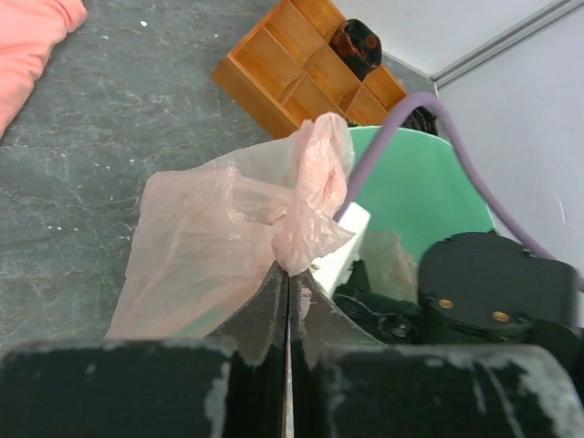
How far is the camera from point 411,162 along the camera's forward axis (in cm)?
30.8

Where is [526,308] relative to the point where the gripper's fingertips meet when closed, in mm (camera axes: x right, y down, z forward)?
(96, 17, 8)

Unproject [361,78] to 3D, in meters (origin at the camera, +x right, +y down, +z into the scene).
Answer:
(0.110, -0.223, 0.621)

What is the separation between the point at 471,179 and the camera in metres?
0.302

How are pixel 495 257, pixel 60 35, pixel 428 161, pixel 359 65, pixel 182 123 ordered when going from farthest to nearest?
pixel 359 65 > pixel 182 123 > pixel 60 35 > pixel 428 161 > pixel 495 257

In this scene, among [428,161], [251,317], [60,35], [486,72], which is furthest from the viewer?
[486,72]

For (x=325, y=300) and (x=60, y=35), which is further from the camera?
(x=60, y=35)

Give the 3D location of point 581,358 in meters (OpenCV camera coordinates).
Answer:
(0.154, 0.074, 0.206)

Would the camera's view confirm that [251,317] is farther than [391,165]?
No

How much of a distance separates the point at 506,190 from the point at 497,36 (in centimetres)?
31.4

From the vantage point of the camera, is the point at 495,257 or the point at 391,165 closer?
the point at 495,257

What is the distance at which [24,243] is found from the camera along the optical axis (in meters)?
0.337

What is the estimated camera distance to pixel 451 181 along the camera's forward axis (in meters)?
0.310

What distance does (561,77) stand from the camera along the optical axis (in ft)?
2.326

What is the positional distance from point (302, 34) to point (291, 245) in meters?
0.533

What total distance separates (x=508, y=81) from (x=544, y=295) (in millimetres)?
773

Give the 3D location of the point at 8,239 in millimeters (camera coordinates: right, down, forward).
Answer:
(-239, 17, 331)

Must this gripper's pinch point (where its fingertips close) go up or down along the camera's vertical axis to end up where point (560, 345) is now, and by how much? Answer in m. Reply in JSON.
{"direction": "down", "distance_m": 0.033}

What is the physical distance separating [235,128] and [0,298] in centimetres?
30.9

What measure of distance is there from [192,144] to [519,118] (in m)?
0.642

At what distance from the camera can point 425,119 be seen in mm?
680

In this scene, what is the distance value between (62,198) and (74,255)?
0.055 meters

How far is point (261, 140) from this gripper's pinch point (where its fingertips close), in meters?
0.396

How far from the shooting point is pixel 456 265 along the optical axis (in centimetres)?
18.2

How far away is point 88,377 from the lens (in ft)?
0.104

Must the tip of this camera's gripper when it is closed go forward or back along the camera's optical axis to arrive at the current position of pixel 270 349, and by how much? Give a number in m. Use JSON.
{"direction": "back", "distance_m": 0.079}

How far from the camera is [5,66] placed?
0.340 m
